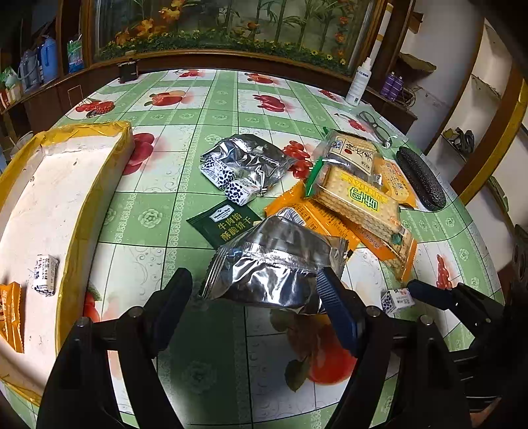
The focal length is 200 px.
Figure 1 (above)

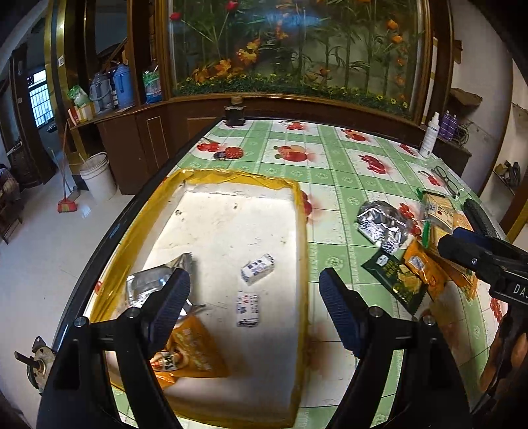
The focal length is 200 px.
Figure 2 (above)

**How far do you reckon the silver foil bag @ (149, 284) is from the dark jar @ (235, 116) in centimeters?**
Roughly 53.1 cm

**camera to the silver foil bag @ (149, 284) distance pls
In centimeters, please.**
Roughly 17.2 cm

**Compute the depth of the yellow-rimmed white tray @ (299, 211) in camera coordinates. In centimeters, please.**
Roughly 24.9 cm

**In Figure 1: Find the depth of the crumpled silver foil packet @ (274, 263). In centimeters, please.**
Roughly 12.6 cm

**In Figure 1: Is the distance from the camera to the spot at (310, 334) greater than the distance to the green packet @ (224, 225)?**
No

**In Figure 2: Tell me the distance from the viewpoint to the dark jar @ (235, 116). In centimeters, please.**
Roughly 55.4 cm

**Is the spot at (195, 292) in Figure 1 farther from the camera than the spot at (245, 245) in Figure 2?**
No

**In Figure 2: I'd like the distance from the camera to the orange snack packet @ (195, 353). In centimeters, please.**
Roughly 13.6 cm

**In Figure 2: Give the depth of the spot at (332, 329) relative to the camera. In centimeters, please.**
Roughly 16.7 cm

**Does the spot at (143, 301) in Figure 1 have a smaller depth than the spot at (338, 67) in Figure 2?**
Yes

